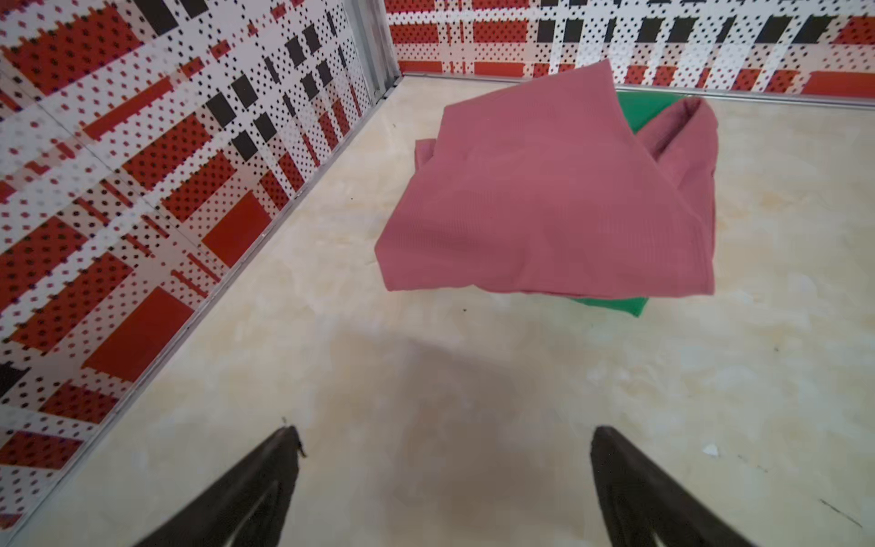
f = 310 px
Input: Is the pink cloth near (548,202) left or right of the gripper, and by how much, in centimetres?
Output: Around 5.8 centimeters right.
Input: Find how much the pink cloth near (548,202) is above or below the end effector axis, per the wrist camera. (Unit: centimetres)
Output: I'd say 4.5 centimeters up.
